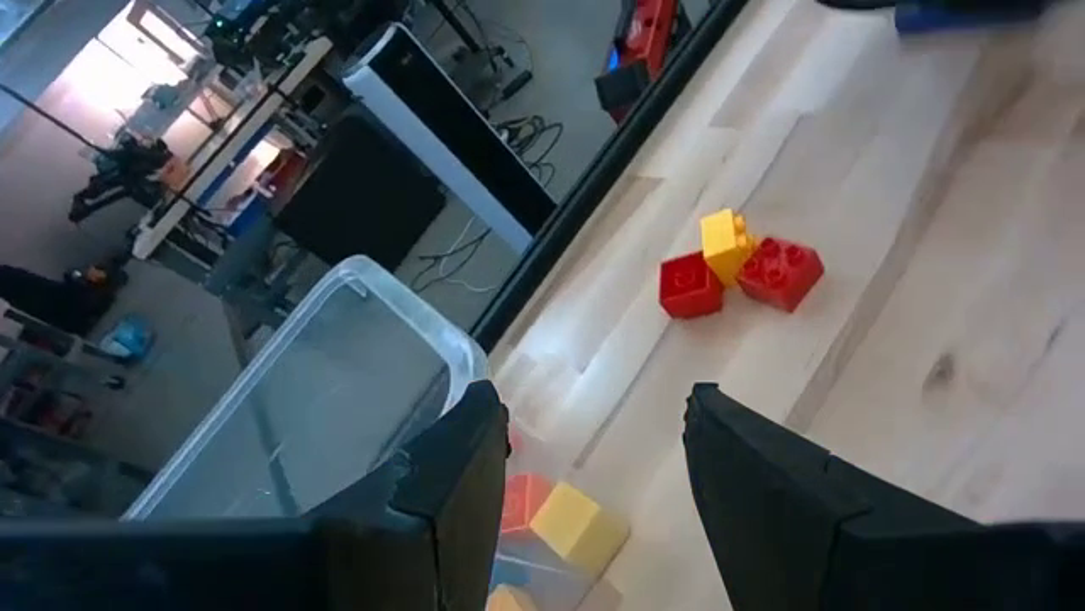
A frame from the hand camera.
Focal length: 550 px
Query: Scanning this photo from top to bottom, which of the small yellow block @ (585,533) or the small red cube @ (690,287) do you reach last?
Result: the small yellow block
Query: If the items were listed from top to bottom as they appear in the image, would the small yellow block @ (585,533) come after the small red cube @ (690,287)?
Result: yes
